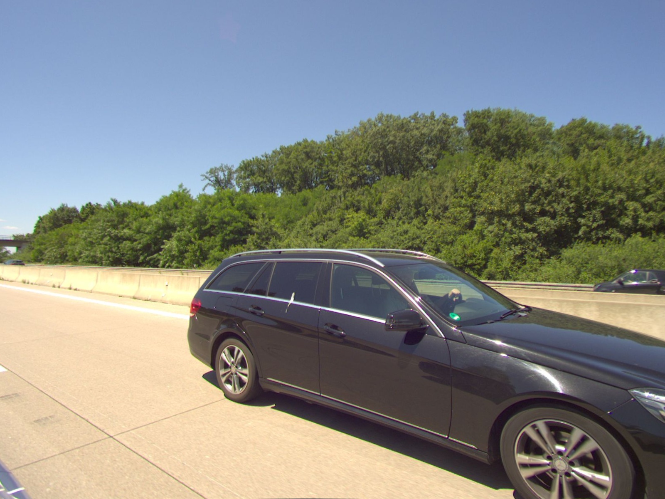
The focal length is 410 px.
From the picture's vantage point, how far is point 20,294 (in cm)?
1568

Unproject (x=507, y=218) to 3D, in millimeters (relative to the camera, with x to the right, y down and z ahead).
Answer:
(12984, -2262, 31662)

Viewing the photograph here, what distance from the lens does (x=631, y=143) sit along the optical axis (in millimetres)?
37479

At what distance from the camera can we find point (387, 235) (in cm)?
3888

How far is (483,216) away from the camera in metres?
34.4

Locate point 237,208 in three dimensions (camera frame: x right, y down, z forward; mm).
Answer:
(-12638, -5283, 54368)

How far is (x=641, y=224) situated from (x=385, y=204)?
1972cm

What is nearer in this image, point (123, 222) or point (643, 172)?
point (643, 172)

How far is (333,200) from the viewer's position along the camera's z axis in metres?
48.1

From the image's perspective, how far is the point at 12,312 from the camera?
418 inches

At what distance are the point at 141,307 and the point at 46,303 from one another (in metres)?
3.78

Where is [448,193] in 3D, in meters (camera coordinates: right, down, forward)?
(10.52, -4.92, 38.30)

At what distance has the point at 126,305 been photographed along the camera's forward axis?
11881 mm

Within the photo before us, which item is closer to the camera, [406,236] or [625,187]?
[625,187]

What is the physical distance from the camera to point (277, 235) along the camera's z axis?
4411 cm

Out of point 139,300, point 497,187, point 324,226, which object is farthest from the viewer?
point 324,226

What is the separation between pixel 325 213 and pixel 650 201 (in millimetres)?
26703

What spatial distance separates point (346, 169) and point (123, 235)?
37.3 m

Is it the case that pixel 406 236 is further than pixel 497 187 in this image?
Yes

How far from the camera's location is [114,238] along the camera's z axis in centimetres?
6250

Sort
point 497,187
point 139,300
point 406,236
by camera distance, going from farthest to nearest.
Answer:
point 406,236, point 497,187, point 139,300

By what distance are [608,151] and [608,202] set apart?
14.0 metres

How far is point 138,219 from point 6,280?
41.2 m
